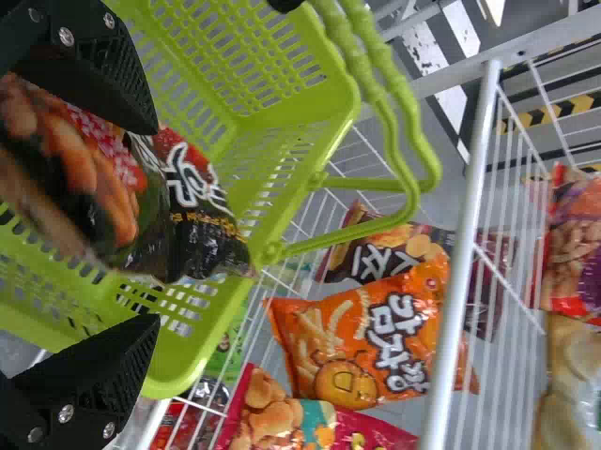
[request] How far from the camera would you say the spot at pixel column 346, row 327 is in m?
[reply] 0.429
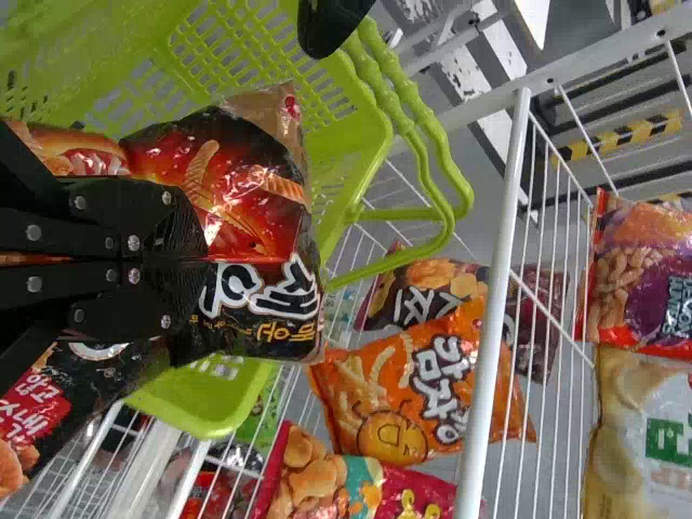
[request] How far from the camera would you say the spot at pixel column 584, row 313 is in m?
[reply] 0.376
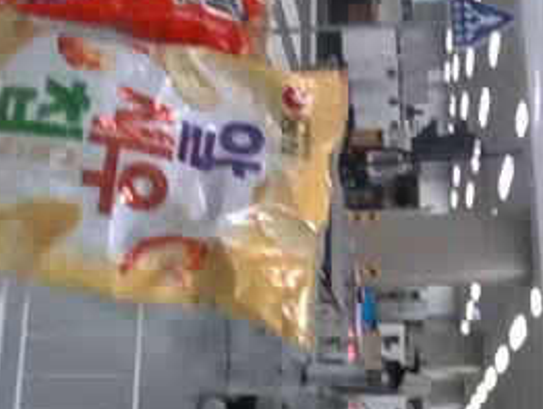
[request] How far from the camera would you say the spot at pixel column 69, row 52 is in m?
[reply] 0.478
